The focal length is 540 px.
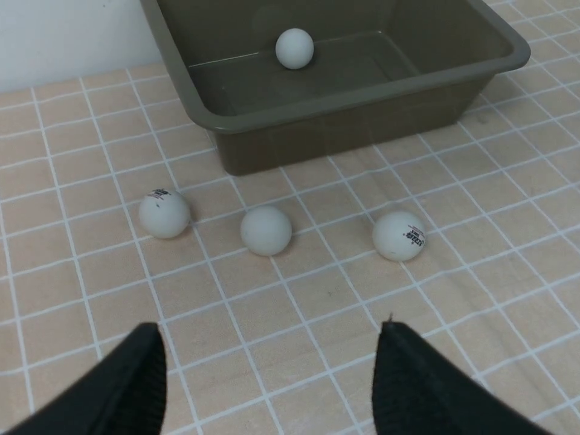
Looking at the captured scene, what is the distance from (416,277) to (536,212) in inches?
5.39

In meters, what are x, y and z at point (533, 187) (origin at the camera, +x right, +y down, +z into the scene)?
(0.220, -0.027, 0.510)

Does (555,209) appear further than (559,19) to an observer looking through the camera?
No

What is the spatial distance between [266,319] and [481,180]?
0.808 feet

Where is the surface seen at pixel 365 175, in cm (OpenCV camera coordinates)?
(6.9, -3.8, 50.2)

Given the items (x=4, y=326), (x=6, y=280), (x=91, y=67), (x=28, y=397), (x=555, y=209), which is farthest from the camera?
(x=91, y=67)

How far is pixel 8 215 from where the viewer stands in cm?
43.9

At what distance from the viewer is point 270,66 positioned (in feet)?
1.939

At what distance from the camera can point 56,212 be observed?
445 millimetres

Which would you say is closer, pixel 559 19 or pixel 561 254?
pixel 561 254

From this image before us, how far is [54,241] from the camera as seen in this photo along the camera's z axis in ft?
1.401

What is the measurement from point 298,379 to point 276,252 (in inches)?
3.91

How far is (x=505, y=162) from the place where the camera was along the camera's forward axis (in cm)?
52.8

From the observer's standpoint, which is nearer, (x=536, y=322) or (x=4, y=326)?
(x=4, y=326)

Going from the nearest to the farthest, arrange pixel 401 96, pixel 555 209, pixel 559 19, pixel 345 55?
pixel 401 96 < pixel 555 209 < pixel 345 55 < pixel 559 19

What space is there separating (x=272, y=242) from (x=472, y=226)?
0.179 m

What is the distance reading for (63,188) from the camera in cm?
46.3

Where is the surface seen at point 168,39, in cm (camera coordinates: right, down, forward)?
(-10.2, -15.0, 45.8)

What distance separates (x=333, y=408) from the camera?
36.4cm

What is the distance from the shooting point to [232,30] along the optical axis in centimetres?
57.4

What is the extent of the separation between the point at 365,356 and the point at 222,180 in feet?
0.652

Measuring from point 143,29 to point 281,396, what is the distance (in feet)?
1.299

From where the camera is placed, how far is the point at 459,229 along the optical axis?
0.471 metres
